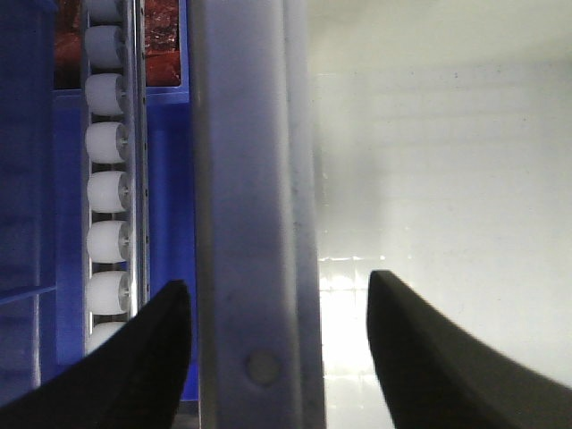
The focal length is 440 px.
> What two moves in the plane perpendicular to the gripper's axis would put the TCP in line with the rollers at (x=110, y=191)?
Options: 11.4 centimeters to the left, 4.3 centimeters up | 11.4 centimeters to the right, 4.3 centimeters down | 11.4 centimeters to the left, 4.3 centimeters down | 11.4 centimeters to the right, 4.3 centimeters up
11.4 centimeters to the left, 4.3 centimeters down
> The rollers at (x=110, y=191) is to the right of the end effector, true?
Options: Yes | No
No
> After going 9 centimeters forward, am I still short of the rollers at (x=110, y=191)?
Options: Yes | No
Yes
